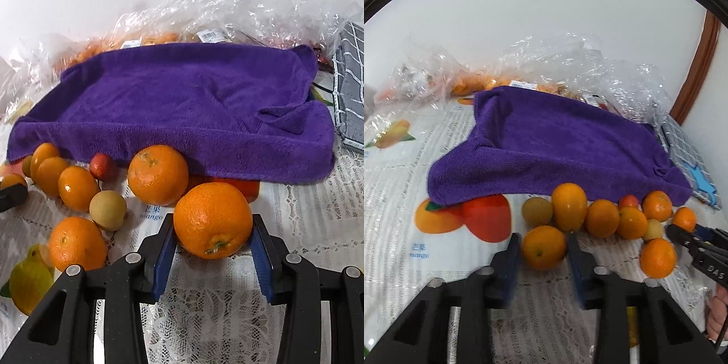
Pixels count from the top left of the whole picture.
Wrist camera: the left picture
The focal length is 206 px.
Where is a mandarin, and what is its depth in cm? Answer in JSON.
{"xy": [212, 219], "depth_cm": 9.4}
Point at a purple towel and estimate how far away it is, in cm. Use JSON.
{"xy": [175, 107], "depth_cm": 20.9}
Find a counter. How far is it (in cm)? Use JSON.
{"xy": [325, 217], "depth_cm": 12.7}
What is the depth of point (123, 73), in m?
0.286
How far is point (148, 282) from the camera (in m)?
0.065
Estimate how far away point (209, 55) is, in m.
0.272
